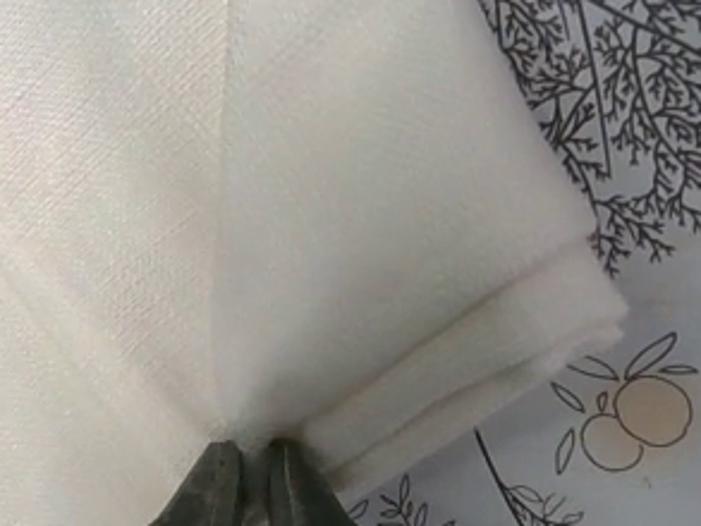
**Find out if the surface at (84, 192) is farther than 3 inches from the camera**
yes

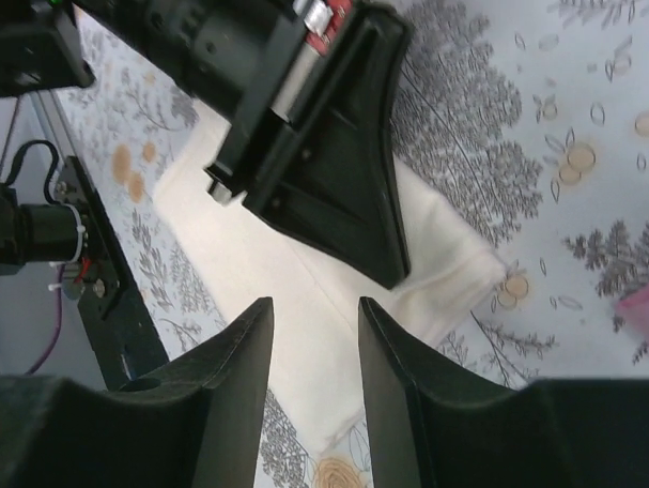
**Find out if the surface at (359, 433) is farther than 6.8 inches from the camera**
yes

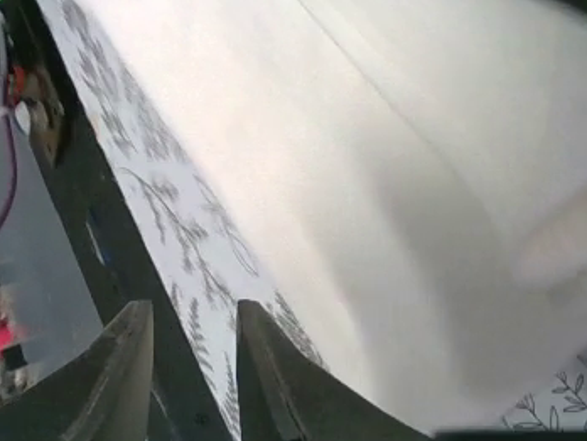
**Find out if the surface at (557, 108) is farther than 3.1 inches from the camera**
yes

